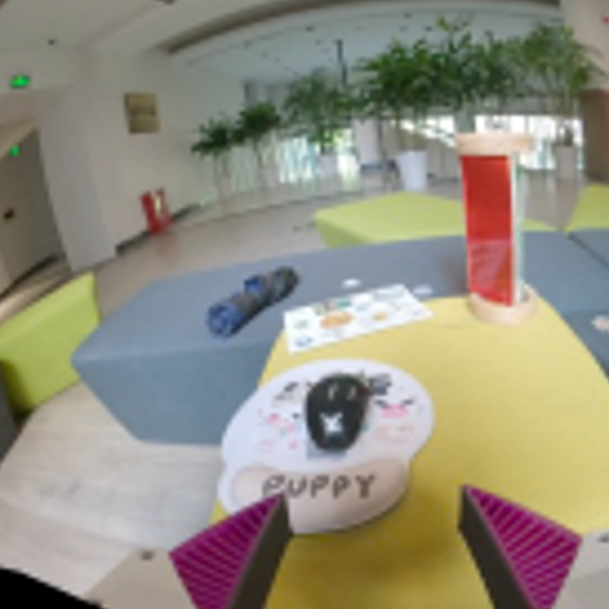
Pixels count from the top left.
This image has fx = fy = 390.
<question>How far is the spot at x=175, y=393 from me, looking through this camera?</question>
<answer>The camera is 34.1 inches from the spot at x=175, y=393.</answer>
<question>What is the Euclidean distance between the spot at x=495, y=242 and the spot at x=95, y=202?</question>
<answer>Somewhere around 197.1 inches.</answer>
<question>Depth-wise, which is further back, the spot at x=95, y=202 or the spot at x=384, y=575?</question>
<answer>The spot at x=95, y=202.</answer>
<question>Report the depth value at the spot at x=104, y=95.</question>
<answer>Around 162.0 inches.</answer>
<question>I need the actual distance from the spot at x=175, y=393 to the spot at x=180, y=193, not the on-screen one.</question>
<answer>Just about 226.8 inches.</answer>
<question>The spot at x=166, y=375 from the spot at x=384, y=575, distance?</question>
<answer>About 27.3 inches.</answer>
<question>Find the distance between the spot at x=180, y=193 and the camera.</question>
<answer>Somewhere near 234.8 inches.</answer>
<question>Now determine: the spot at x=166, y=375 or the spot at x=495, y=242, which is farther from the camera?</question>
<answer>The spot at x=166, y=375, by depth.</answer>
